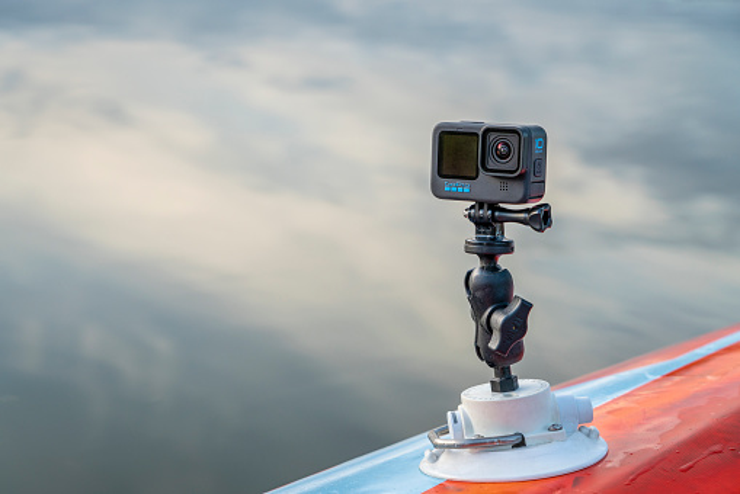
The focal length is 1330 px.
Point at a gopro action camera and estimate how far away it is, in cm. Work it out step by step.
Location: (489, 162)
Edges: (432, 159), (545, 164)
Size in the image = √((545 - 432)² + (164 - 159)²) = 113 px
Real size ≈ 7.6 cm
Distance from the camera = focal length · real size / size in the image = 1330 · 7.6 / 113 = 89.5 cm
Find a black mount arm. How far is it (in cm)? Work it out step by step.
Location: (499, 289)
Edges: (497, 391), (499, 207)
Size in the image = √((499 - 497)² + (391 - 207)²) = 184 px
Real size ≈ 12.5 cm
Distance from the camera = focal length · real size / size in the image = 1330 · 12.5 / 184 = 90.4 cm
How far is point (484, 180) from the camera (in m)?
0.892
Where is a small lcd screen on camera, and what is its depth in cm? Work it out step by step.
Location: (458, 156)
Edges: (457, 132), (461, 179)
Size in the image = √((461 - 457)² + (179 - 132)²) = 47 px
Real size ≈ 3.2 cm
Distance from the camera = focal length · real size / size in the image = 1330 · 3.2 / 47 = 90.6 cm
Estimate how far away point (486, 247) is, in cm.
89.6
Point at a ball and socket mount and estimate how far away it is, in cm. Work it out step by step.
Location: (509, 403)
Edges: (495, 205), (515, 478)
Size in the image = √((515 - 495)² + (478 - 205)²) = 274 px
Real size ≈ 18.5 cm
Distance from the camera = focal length · real size / size in the image = 1330 · 18.5 / 274 = 89.8 cm
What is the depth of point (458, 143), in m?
0.903
